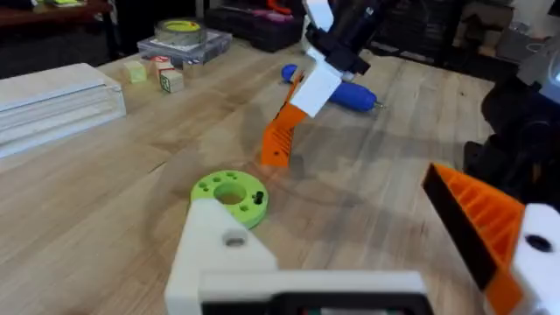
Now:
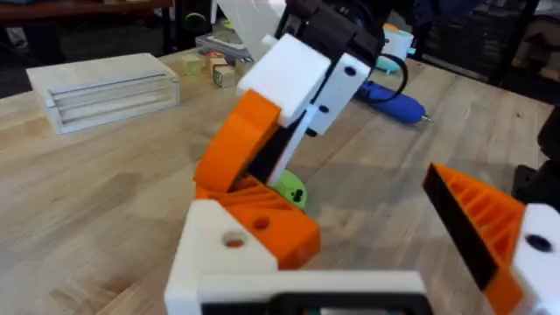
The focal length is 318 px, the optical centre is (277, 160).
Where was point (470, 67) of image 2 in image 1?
[416, 51]
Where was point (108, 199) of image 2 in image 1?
[53, 226]
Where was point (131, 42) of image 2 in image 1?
[73, 51]
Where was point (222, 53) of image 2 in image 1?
[168, 57]
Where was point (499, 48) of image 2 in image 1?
[440, 31]
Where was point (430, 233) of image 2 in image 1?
[391, 218]
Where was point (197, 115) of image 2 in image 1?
[146, 125]
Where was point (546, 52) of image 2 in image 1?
[481, 31]
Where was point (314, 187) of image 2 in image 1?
[274, 187]
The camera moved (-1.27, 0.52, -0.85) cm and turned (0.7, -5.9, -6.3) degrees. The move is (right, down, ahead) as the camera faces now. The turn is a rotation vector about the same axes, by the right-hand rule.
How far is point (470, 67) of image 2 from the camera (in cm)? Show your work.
Match in image 1: (416, 51)
Lens distortion: small
Without the rotation = (416, 51) rotated by (-0.7, 5.9, 6.3) degrees = (468, 68)
Shift in x = 468 - 470 = -2 px, too small to triangulate
Depth ≈ 161.5 cm
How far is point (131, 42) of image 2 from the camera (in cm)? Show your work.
Match in image 1: (73, 51)
Lens distortion: small
Without the rotation = (73, 51) rotated by (-0.7, 5.9, 6.3) degrees = (129, 43)
Shift in x = 129 - 131 = -2 px, too small to triangulate
Depth ≈ 290.8 cm
